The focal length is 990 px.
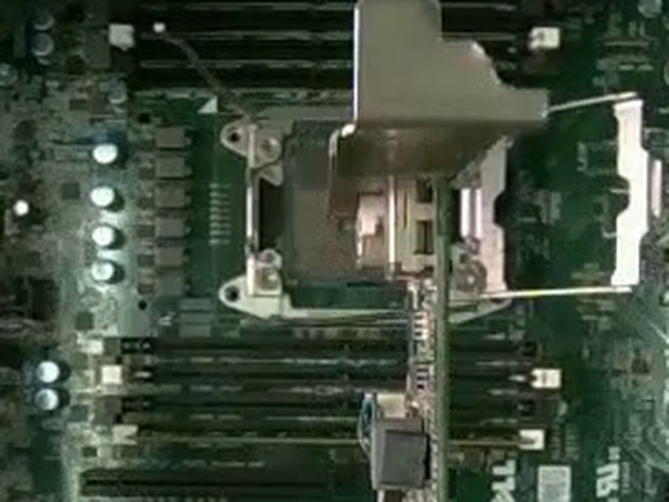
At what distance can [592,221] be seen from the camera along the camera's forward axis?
1.159 ft

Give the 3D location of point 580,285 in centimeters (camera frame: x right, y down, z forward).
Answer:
(8.7, 1.3, 35.1)

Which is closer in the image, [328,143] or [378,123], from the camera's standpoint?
[378,123]

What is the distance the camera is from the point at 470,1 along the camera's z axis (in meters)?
0.36

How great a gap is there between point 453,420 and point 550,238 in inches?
2.88

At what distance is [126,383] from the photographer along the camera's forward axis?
1.114ft

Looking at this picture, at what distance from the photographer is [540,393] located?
13.44 inches

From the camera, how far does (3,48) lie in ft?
1.20

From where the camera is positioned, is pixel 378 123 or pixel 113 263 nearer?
pixel 378 123

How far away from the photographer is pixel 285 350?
0.35 m

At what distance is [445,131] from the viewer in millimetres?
124

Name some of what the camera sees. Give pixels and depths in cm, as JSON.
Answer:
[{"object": "motherboard", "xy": [637, 418], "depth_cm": 34.4}]

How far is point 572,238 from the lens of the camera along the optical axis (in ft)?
1.16

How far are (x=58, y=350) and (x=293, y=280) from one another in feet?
0.29

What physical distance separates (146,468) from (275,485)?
0.05 metres

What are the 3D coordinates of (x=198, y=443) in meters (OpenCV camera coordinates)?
(-0.049, 0.069, 0.346)

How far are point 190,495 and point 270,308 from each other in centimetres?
7.3
